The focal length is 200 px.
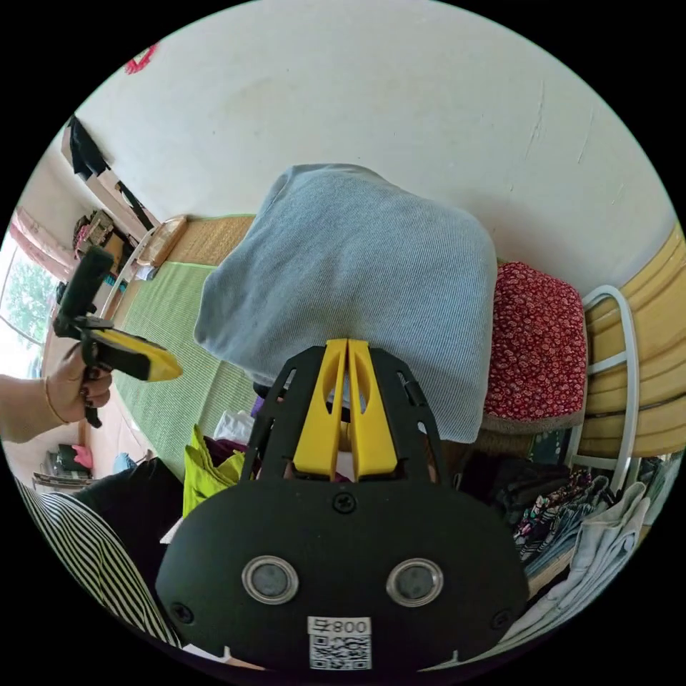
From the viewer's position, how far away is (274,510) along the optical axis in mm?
42
